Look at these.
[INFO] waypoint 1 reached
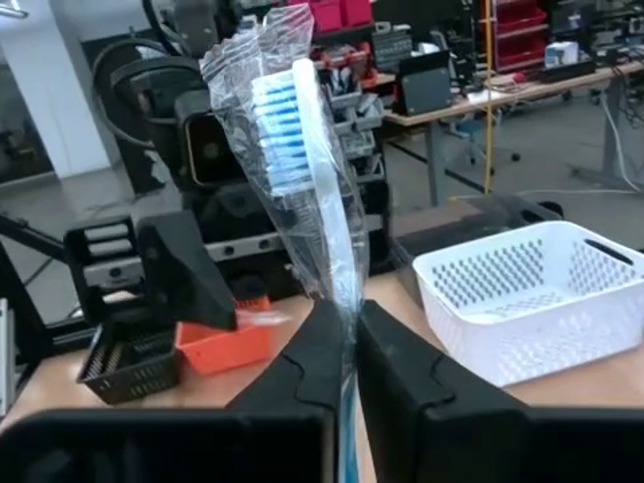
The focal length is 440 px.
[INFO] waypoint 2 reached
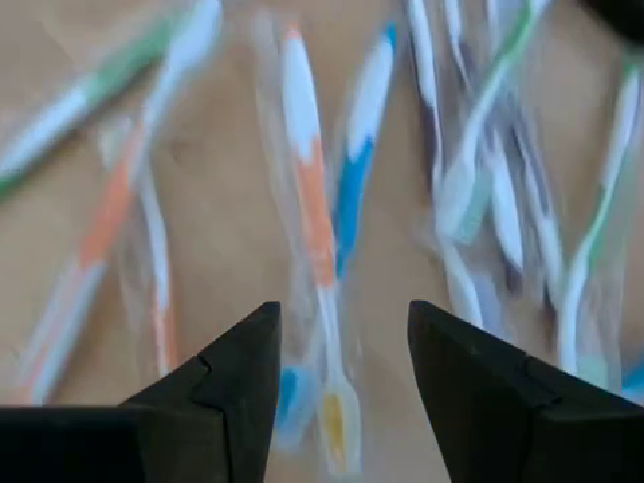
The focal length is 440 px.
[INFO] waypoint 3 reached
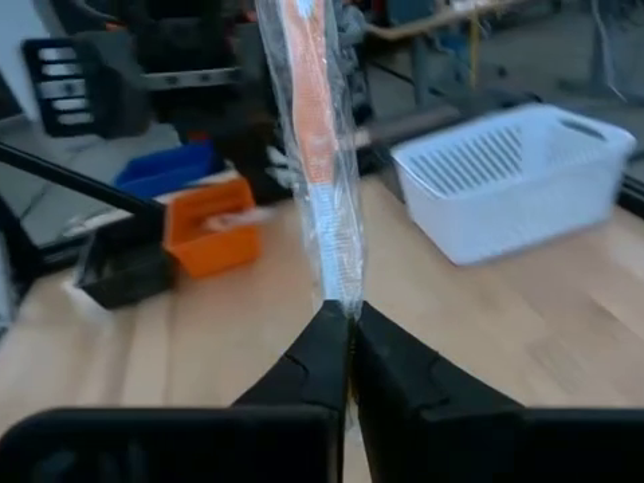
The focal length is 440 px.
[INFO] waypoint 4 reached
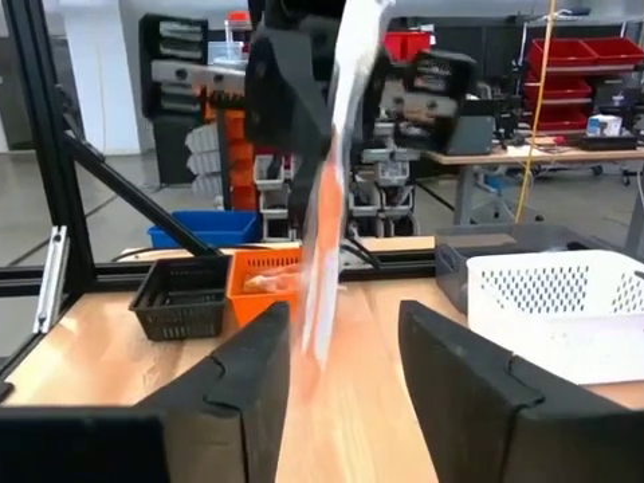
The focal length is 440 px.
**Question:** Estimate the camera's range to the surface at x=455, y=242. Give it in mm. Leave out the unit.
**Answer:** 680

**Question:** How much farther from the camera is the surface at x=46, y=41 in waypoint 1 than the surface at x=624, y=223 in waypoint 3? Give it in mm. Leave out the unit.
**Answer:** 3876

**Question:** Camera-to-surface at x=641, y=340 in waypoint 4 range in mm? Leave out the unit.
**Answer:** 413

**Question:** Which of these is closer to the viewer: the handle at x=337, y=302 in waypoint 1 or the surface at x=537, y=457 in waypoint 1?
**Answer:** surface at x=537, y=457 in waypoint 1

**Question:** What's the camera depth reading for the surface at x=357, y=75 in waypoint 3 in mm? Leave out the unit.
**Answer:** 2182

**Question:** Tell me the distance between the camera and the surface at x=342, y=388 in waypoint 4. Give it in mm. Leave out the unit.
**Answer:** 434

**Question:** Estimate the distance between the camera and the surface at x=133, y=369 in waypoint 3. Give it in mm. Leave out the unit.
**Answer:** 420

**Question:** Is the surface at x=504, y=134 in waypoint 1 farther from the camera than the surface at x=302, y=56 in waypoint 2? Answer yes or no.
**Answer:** yes

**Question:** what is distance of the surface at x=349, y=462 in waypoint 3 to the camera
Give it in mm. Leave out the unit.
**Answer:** 299

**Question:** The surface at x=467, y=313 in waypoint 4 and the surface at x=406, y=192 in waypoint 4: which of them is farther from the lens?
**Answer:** surface at x=406, y=192 in waypoint 4

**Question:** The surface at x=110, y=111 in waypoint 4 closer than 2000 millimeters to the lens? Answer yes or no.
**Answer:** no

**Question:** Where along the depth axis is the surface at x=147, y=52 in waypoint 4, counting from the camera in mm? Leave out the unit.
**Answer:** 215

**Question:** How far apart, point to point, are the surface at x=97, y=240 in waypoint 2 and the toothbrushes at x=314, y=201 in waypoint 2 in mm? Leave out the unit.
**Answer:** 87

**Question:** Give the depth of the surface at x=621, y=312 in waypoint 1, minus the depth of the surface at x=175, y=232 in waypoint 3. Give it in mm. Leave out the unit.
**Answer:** -153

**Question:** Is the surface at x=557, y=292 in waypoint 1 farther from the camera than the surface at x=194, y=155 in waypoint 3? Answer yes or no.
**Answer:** no

